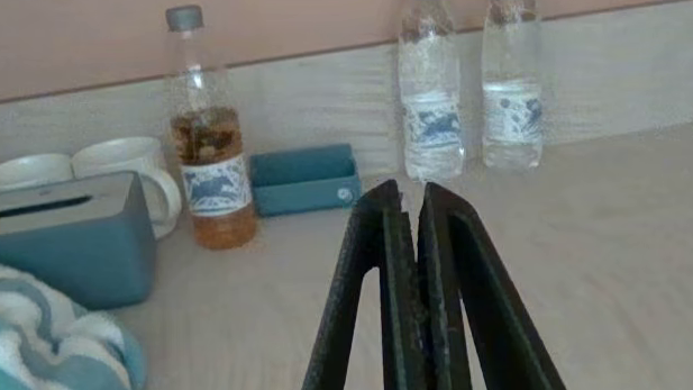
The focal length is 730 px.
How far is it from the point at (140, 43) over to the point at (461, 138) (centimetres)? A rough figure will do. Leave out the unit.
35
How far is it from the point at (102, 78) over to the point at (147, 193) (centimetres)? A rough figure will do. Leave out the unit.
15
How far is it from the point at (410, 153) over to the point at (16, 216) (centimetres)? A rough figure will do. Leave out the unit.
40
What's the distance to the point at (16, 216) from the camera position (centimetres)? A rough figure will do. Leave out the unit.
61
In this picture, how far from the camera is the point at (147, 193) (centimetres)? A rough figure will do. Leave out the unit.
71
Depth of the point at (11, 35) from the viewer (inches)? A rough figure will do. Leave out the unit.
29
